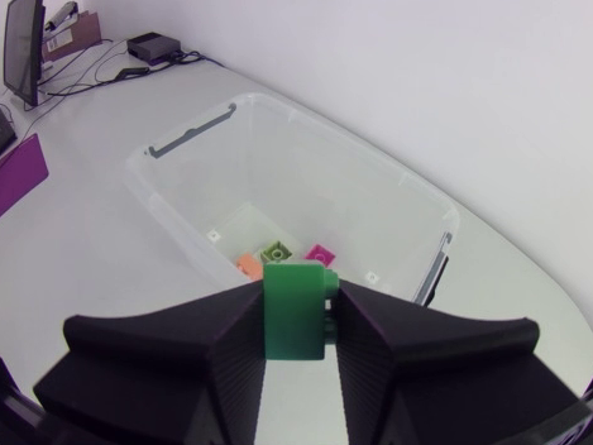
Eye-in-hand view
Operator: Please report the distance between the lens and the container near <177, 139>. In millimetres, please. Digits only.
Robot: 278
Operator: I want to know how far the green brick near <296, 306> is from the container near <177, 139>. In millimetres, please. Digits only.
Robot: 253
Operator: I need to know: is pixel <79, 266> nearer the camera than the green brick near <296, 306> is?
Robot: No
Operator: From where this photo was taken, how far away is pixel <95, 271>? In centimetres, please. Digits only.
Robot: 34.2
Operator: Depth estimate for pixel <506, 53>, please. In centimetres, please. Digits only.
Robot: 29.7
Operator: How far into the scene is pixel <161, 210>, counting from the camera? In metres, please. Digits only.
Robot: 0.212
